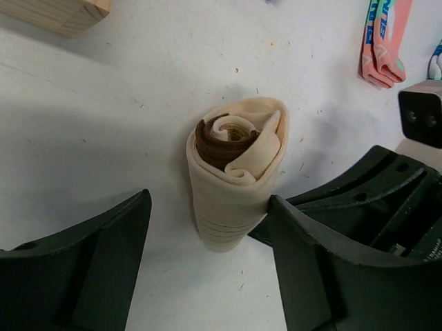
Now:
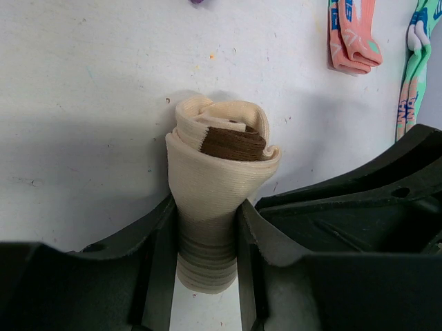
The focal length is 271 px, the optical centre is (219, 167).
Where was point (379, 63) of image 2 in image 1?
[402, 80]
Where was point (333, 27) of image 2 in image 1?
[367, 42]
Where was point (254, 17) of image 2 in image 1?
[307, 20]
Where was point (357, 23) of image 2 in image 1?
[388, 42]
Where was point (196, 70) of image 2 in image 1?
[259, 52]
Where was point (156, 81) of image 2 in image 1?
[231, 53]
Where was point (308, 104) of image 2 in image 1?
[337, 103]
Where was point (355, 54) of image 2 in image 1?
[383, 67]
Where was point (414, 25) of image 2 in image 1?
[437, 56]
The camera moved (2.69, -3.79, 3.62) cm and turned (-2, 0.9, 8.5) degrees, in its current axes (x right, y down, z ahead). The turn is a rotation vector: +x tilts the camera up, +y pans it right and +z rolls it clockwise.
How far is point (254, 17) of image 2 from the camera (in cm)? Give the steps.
Same point in image 1: (307, 20)
Lens distortion: small
Without the rotation = (307, 20) rotated by (2, -0.9, -8.5) degrees = (280, -3)
Parallax in x = 280 - 254 = 26 px
Pixels from centre = 280 - 219 = 61 px
Depth = (focal length * move right - pixels from centre * move ahead) / parallax = (271 * 2.69 - 61 * 3.62) / 26 = (728.99 - 220.82) / 26 = 508.17 / 26 = 19.5 cm
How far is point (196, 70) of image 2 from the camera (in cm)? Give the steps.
Same point in image 1: (259, 52)
Lens distortion: small
Without the rotation = (259, 52) rotated by (2, -0.9, -8.5) degrees = (237, 36)
Parallax in x = 237 - 196 = 41 px
Pixels from centre = 237 - 219 = 18 px
Depth = (focal length * move right - pixels from centre * move ahead) / parallax = (271 * 2.69 - 18 * 3.62) / 41 = (728.99 - 65.16) / 41 = 663.83 / 41 = 16.2 cm
